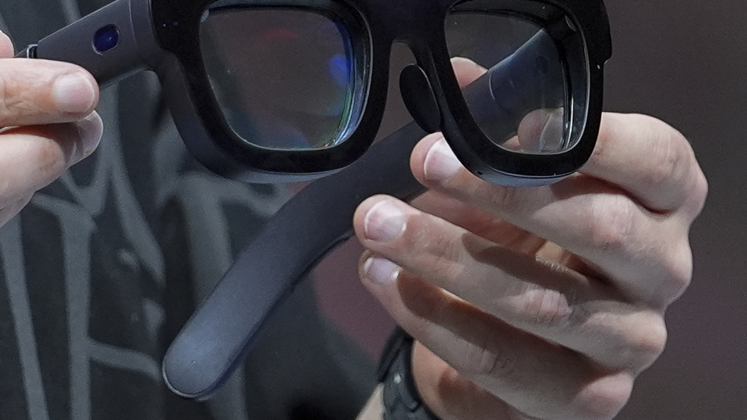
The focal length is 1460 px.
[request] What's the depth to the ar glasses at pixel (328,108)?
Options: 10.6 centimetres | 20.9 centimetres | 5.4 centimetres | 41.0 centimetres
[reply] 41.0 centimetres
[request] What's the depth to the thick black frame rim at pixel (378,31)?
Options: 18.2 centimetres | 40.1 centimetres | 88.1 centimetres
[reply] 40.1 centimetres
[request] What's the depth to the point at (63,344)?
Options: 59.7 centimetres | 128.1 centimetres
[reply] 59.7 centimetres
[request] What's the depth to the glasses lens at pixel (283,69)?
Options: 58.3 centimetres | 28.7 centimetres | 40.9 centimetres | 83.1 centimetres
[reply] 40.9 centimetres
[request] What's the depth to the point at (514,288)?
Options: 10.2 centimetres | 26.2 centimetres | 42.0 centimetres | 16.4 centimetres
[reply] 42.0 centimetres
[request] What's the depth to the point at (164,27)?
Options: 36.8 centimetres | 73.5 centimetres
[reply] 36.8 centimetres
